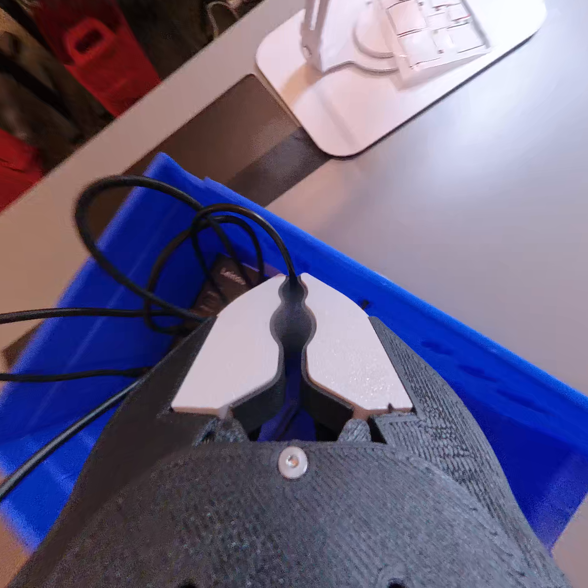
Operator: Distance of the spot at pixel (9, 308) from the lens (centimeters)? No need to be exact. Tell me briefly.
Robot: Measured from the camera, the spot at pixel (9, 308) is 27 centimeters away.
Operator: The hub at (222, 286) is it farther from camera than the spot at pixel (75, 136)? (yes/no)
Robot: No
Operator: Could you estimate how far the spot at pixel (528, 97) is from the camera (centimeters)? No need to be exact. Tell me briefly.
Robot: The distance between the lens and the spot at pixel (528, 97) is 21 centimeters.
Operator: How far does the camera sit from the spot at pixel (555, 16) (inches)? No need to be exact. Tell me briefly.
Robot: Measured from the camera, the spot at pixel (555, 16) is 8 inches away.
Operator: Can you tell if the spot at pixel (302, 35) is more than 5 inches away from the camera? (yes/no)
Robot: Yes
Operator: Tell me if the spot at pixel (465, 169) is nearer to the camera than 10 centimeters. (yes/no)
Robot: No
